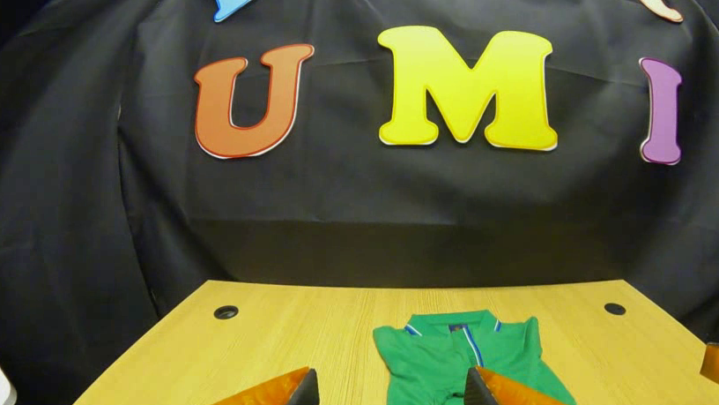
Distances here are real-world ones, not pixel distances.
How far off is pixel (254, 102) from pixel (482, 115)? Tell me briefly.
Around 44.6cm.

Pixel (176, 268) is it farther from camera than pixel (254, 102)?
Yes

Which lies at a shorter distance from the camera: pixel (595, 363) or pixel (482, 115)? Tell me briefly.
Pixel (595, 363) sits closer.

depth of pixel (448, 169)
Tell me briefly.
Pixel (448, 169) sits about 47.7cm away.

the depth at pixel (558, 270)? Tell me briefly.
Maybe 48.2cm.

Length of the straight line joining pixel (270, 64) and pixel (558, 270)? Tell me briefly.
Just about 79.6cm.

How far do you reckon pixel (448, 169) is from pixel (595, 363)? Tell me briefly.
My estimate is 44.7cm.

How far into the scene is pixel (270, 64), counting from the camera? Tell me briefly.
52.1cm or so.

